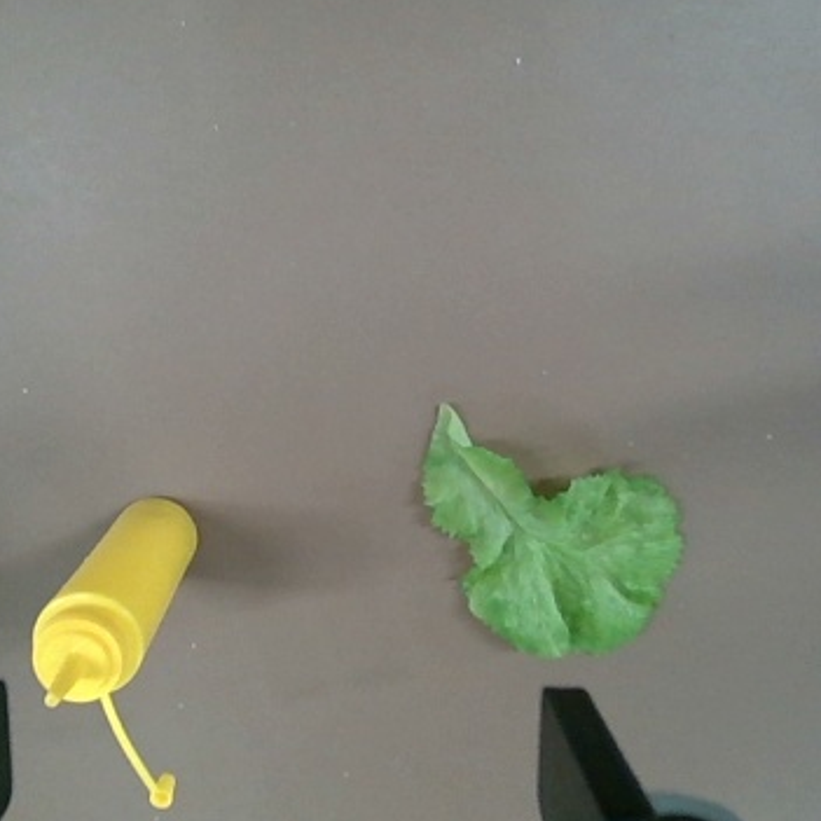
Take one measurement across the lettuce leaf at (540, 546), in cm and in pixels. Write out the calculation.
Physical size: about 14.3 cm
Edges: (432, 508), (663, 591)
Size in pixels = sqrt((663 - 432)^2 + (591 - 508)^2) = 245 px
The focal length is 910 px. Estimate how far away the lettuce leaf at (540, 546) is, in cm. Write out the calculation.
Depth = focal length * physical size / size in pixels = 910 * 14.3 / 245 = 53.1 cm
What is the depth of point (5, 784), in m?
0.152
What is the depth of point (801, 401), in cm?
49.6
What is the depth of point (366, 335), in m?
0.494
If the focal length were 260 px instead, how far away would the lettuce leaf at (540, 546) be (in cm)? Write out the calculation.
Depth = focal length * physical size / size in pixels = 260 * 14.3 / 245 = 15.2 cm
